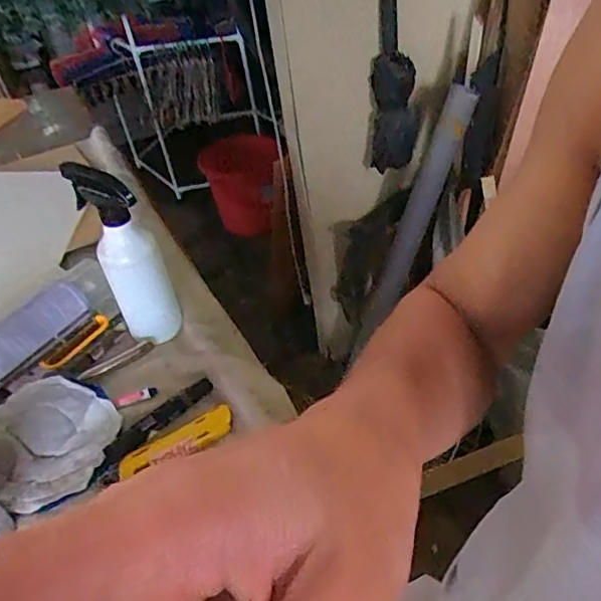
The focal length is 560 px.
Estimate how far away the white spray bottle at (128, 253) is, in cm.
67.6
